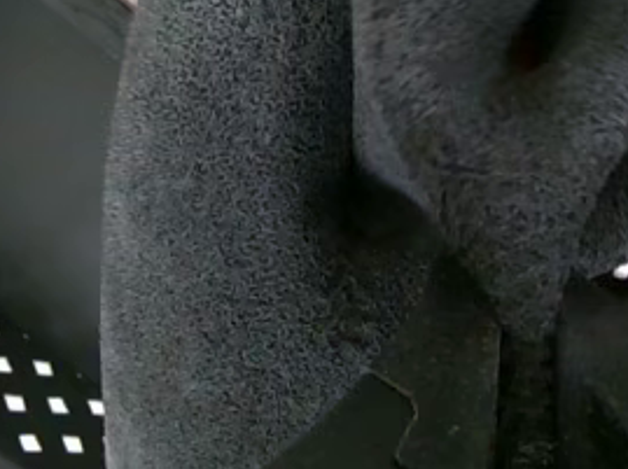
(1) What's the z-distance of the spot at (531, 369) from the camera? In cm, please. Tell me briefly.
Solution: Somewhere near 8.8cm.
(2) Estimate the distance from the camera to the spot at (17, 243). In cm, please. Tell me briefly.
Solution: Around 32.4cm.
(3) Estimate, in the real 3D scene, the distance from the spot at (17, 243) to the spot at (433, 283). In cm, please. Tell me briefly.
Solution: Roughly 25.7cm.
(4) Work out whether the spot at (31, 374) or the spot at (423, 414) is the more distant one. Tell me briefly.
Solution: My answer is the spot at (31, 374).
